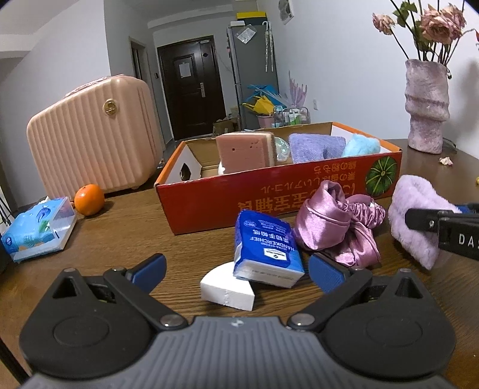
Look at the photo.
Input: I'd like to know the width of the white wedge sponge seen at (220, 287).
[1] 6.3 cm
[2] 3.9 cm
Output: 2
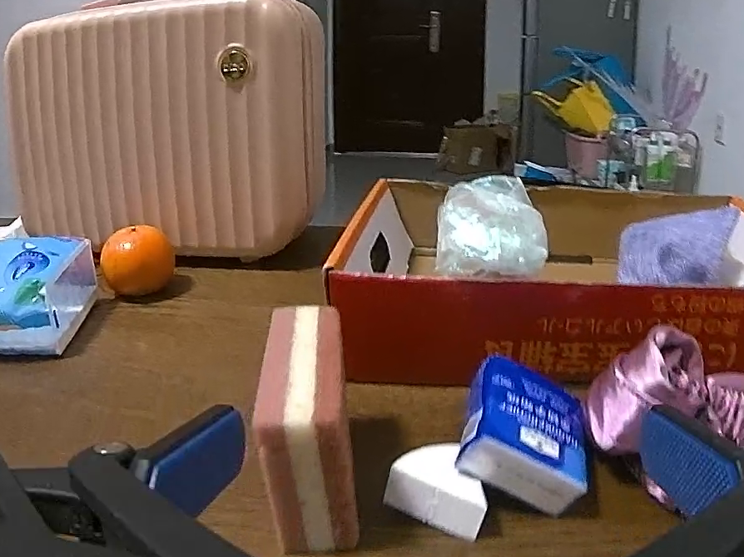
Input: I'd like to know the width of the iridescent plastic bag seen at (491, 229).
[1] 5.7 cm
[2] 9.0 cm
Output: 1
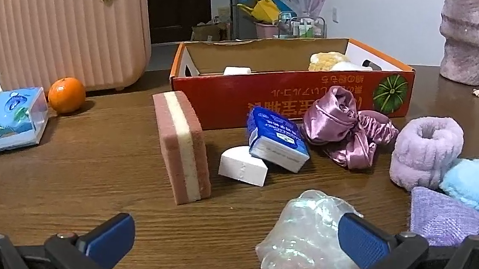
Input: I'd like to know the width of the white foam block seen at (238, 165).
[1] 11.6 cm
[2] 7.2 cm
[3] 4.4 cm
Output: 3
